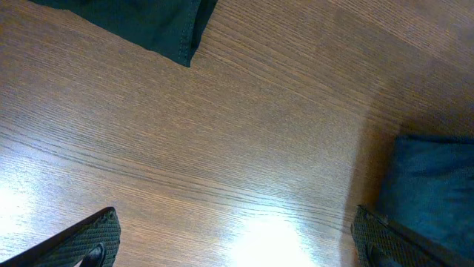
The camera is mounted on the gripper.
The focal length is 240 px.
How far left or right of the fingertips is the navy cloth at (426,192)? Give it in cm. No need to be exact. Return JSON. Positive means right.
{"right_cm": 24}

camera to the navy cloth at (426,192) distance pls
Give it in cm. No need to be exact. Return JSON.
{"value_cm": 30}

